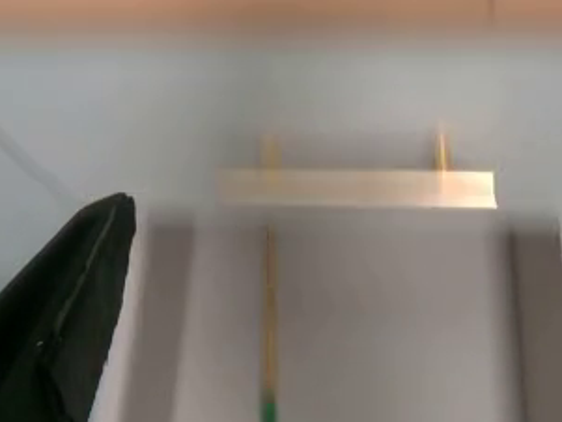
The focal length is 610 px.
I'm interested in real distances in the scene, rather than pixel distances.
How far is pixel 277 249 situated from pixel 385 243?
0.10 metres

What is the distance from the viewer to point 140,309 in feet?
1.47

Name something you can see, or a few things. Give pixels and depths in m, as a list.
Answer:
- chopsticks [267,363]: 0.549 m
- drawer floor [402,400]: 0.520 m

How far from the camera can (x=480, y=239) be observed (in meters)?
0.56

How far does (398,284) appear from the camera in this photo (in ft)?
1.83

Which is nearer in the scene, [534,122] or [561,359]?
[534,122]

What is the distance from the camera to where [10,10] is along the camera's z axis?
0.731ft

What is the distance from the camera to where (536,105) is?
26.7cm

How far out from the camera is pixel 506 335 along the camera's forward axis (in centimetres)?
52.5

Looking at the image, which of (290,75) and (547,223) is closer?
(290,75)

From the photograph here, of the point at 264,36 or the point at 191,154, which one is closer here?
the point at 264,36

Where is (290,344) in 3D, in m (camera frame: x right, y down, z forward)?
(0.009, 0.122, 0.552)

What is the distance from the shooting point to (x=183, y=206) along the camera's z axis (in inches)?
15.91

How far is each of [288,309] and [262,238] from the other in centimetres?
7.5

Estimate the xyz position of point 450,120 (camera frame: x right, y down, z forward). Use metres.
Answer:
(0.080, -0.043, 0.282)

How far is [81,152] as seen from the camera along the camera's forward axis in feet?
1.10

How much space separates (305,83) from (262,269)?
0.34 meters

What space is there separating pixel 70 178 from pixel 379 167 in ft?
0.60
